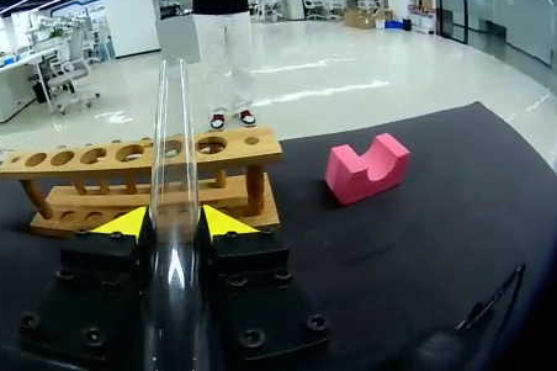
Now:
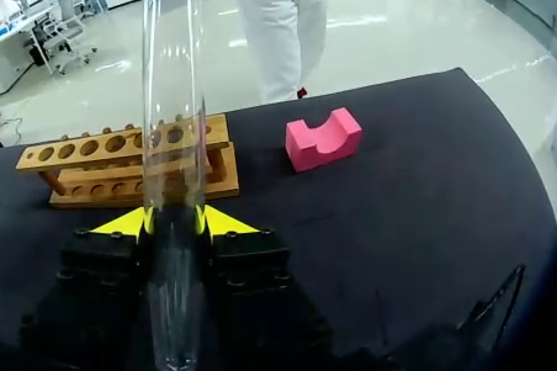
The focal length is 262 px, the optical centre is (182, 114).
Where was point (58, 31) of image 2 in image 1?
[64, 71]
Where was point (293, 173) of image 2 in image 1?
[337, 206]
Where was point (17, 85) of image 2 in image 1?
[16, 118]
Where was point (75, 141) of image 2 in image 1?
[75, 148]
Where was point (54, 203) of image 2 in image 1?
[36, 228]
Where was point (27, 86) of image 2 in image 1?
[26, 121]
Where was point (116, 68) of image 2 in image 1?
[117, 117]
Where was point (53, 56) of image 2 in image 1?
[56, 95]
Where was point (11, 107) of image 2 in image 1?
[7, 138]
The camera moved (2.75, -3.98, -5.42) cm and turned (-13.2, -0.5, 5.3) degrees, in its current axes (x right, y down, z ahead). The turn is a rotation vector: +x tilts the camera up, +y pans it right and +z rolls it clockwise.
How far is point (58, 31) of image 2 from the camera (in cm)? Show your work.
In image 1: (64, 71)
Lens distortion: too large to triangulate
Depth: about 291.7 cm
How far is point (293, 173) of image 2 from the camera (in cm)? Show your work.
In image 1: (337, 206)
Lens distortion: too large to triangulate
Depth: about 26.0 cm
